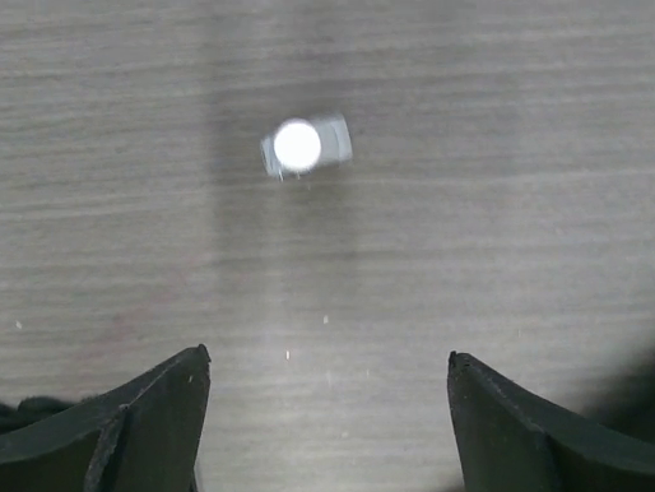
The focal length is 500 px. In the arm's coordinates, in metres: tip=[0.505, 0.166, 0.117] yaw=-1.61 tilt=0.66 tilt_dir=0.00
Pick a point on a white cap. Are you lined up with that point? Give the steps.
White cap: pixel (298, 148)
Going straight down, the gripper lands at: (335, 295)
Error right in the image ≈ -0.010 m
Error up in the image ≈ 0.063 m
Image right, in the arm's axes = (cos(yaw), sin(yaw)) = (cos(-1.61), sin(-1.61)) = (-0.039, -0.999)
Image up, in the arm's axes = (-sin(yaw), cos(yaw)) = (0.999, -0.039)
Move = error right * image right + error up * image up = -0.010 * (-0.039, -0.999) + 0.063 * (0.999, -0.039) = (0.063, 0.008) m
Target = tip + move = (0.505, 0.166) + (0.063, 0.008) = (0.568, 0.174) m
Distance to move = sqrt(0.063^2 + 0.008^2) = 0.064 m
Lined up (within 0.02 m)? 0.064 >= 0.02, so no
